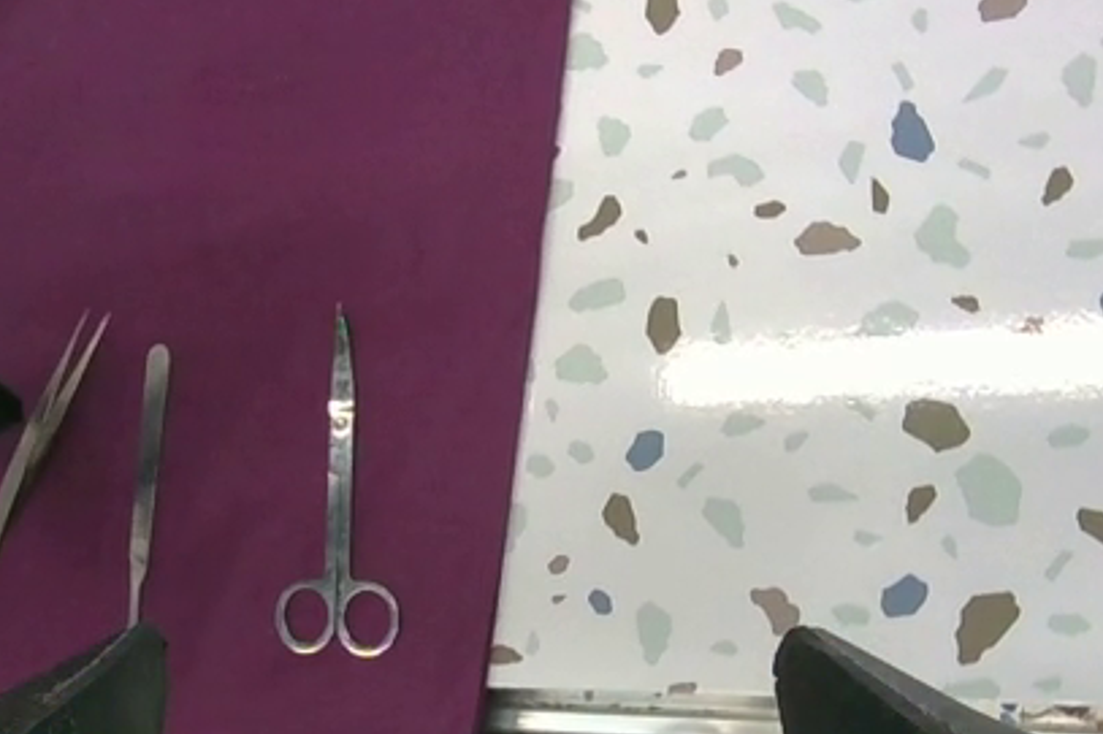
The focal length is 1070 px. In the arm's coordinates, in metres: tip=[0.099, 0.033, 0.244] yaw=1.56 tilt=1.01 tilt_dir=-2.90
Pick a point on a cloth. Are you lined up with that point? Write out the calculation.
Cloth: pixel (256, 101)
Going straight down, the gripper lands at: (724, 636)
Error right in the image ≈ -0.188 m
Error up in the image ≈ 0.222 m
Image right, in the arm's axes = (cos(yaw), sin(yaw)) = (cos(1.56), sin(1.56)) = (0.011, 1.000)
Image up, in the arm's axes = (-sin(yaw), cos(yaw)) = (-1.000, 0.011)
Move = error right × image right + error up × image up = -0.188 × (0.011, 1.000) + 0.222 × (-1.000, 0.011) = (-0.224, -0.186) m
Target = tip + move = (0.099, 0.033) + (-0.224, -0.186) = (-0.125, -0.153) m
Length of the move = √((-0.224)² + (-0.186)²) = 0.291 m
Lined up (within 0.02 m)? 0.291 ≥ 0.02, so no
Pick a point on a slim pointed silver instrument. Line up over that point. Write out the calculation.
Slim pointed silver instrument: pixel (161, 353)
Going straight down, the gripper lands at: (724, 636)
Error right in the image ≈ -0.233 m
Error up in the image ≈ 0.117 m
Image right, in the arm's axes = (cos(yaw), sin(yaw)) = (cos(1.56), sin(1.56)) = (0.011, 1.000)
Image up, in the arm's axes = (-sin(yaw), cos(yaw)) = (-1.000, 0.011)
Move = error right × image right + error up × image up = -0.233 × (0.011, 1.000) + 0.117 × (-1.000, 0.011) = (-0.120, -0.232) m
Target = tip + move = (0.099, 0.033) + (-0.120, -0.232) = (-0.021, -0.199) m
Length of the move = √((-0.120)² + (-0.232)²) = 0.261 m
Already lined up (within 0.02 m)? 0.261 ≥ 0.02, so no
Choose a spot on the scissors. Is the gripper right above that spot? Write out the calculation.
Scissors: pixel (334, 589)
Going straight down, the gripper lands at: (724, 636)
Error right in the image ≈ -0.149 m
Error up in the image ≈ 0.016 m
Image right, in the arm's axes = (cos(yaw), sin(yaw)) = (cos(1.56), sin(1.56)) = (0.011, 1.000)
Image up, in the arm's axes = (-sin(yaw), cos(yaw)) = (-1.000, 0.011)
Move = error right × image right + error up × image up = -0.149 × (0.011, 1.000) + 0.016 × (-1.000, 0.011) = (-0.018, -0.149) m
Target = tip + move = (0.099, 0.033) + (-0.018, -0.149) = (0.081, -0.116) m
Length of the move = √((-0.018)² + (-0.149)²) = 0.150 m
Lined up (within 0.02 m)? 0.150 ≥ 0.02, so no
